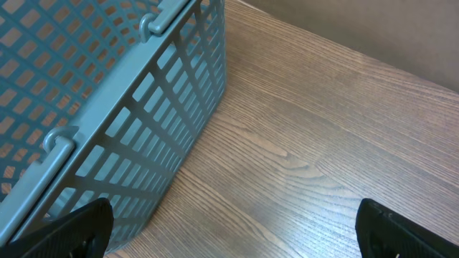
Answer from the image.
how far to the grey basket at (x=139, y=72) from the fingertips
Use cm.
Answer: About 11.6 centimeters.
